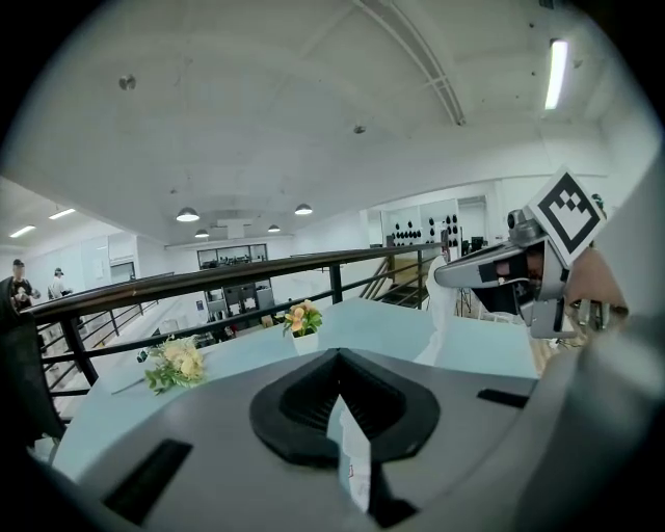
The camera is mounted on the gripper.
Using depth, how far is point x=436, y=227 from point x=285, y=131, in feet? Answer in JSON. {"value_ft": 15.1}
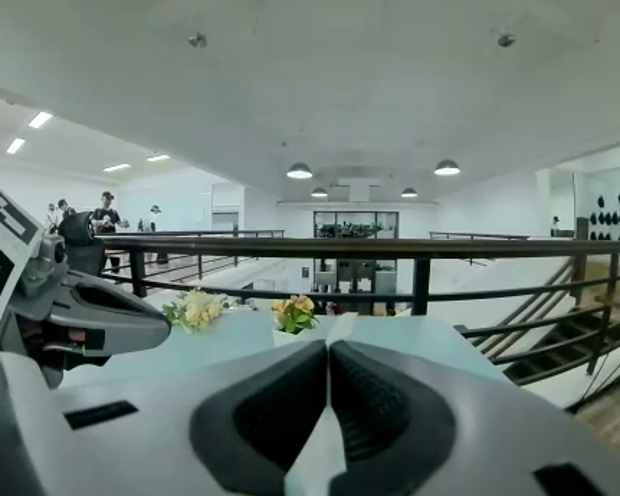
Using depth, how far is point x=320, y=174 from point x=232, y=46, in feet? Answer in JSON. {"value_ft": 15.0}
